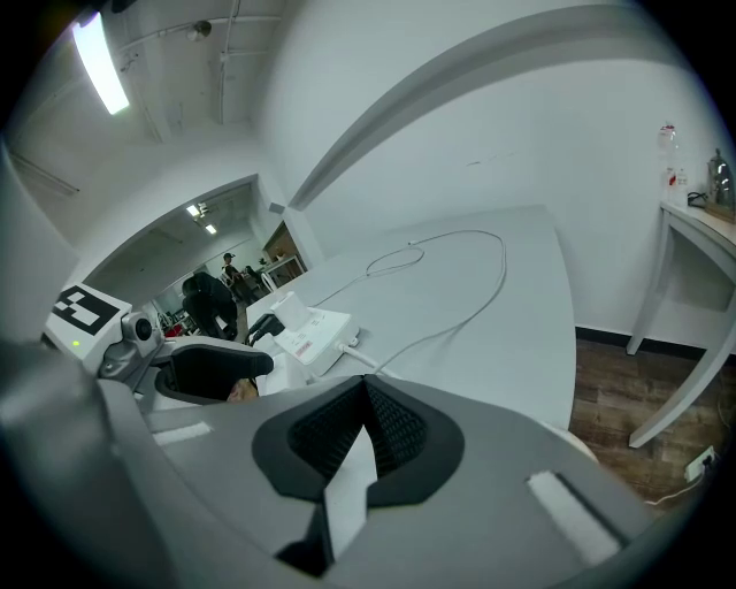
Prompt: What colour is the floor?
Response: Brown

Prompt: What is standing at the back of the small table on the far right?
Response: It is a clear plastic bottle.

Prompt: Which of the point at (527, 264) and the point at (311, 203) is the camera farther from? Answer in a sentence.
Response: Of the two, the point at (527, 264) and the point at (311, 203), the farther is the point at (311, 203).

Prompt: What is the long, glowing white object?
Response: A ceiling light

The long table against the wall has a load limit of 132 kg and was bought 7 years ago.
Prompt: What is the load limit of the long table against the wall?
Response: 132 kg

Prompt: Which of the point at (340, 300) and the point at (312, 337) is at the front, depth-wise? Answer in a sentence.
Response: Of the point at (340, 300) and the point at (312, 337), the one in front from the camera's view is the point at (312, 337).

